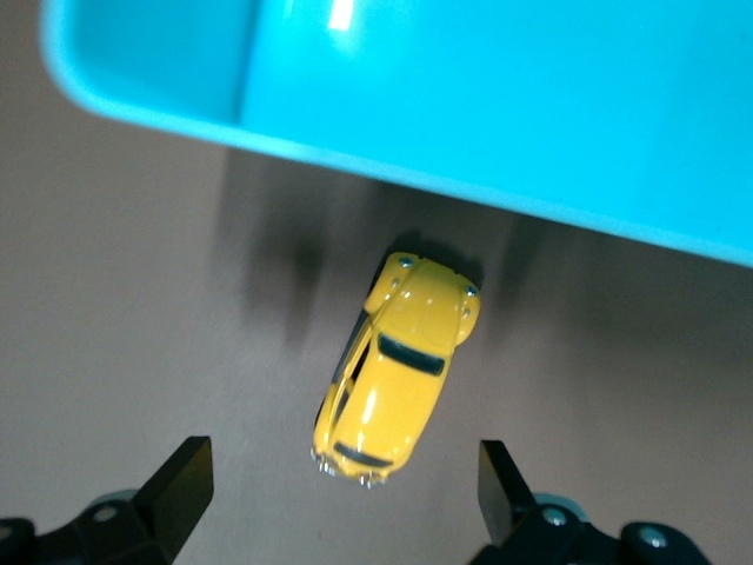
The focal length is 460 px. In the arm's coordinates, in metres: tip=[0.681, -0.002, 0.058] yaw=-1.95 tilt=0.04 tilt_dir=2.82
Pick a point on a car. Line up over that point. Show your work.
Car: at (397, 380)
Spot straight below the gripper: (352, 416)
Gap right in the picture: about 0.019 m
Gap up in the picture: about 0.015 m
Picture right, in the arm's axes = (cos(yaw), sin(yaw)) = (cos(-1.95), sin(-1.95)) = (-0.370, -0.929)
Picture up, in the arm's axes = (-sin(yaw), cos(yaw)) = (0.929, -0.370)
Move = gap right * picture right + gap up * picture up = 0.019 * (-0.370, -0.929) + 0.015 * (0.929, -0.370) = (0.007, -0.023) m
Goal = tip + move = (0.681, -0.002) + (0.007, -0.023) = (0.688, -0.025) m
Distance to move = sqrt(0.007^2 + (-0.023)^2) = 0.024 m
Lined up already (within 0.02 m)? 0.024 >= 0.02, so no
